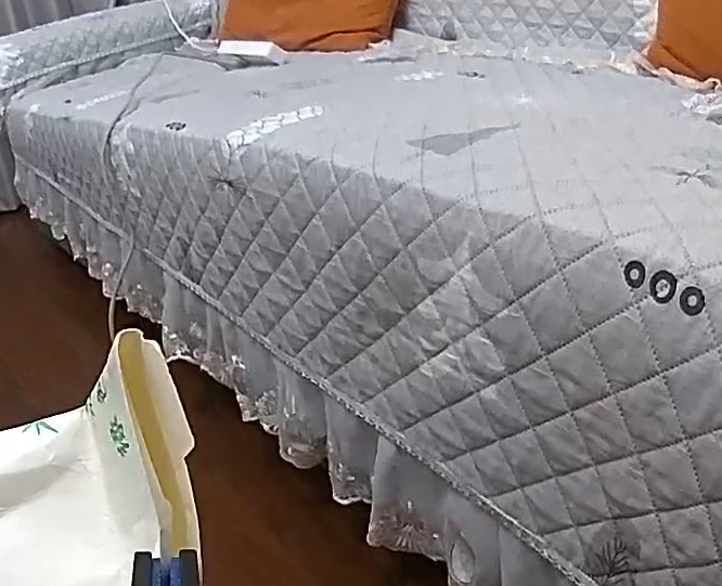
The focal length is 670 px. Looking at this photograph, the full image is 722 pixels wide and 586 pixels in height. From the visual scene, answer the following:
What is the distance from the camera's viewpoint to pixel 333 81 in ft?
2.754

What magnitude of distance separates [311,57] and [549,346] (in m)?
0.895

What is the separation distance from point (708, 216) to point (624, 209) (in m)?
0.053

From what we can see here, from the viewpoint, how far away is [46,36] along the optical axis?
1.490 meters

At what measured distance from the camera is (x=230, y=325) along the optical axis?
0.742 metres

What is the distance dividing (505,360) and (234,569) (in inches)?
16.39

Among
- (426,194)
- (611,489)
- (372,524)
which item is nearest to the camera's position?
(611,489)

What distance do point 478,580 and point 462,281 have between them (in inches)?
9.87

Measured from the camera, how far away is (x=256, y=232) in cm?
61.8

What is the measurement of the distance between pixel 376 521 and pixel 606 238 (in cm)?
36.3

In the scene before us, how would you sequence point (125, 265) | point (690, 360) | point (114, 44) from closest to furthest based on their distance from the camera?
point (690, 360), point (125, 265), point (114, 44)

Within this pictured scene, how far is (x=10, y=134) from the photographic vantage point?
1.441m

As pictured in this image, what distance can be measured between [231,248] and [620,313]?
17.05 inches

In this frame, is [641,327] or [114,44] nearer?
[641,327]

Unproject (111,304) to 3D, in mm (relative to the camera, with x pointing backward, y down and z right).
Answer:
(-1264, 18, -495)

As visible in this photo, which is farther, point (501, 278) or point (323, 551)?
point (323, 551)

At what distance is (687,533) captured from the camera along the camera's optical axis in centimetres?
32.3

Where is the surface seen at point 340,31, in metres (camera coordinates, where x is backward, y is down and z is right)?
(-1.191, -0.489, -0.011)

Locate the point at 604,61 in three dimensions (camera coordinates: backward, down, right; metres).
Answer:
(-0.846, -0.324, 0.352)

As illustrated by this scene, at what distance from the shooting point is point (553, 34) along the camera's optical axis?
1004mm

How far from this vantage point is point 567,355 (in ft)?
1.226

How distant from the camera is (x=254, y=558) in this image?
0.674m

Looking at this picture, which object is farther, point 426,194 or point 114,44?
point 114,44
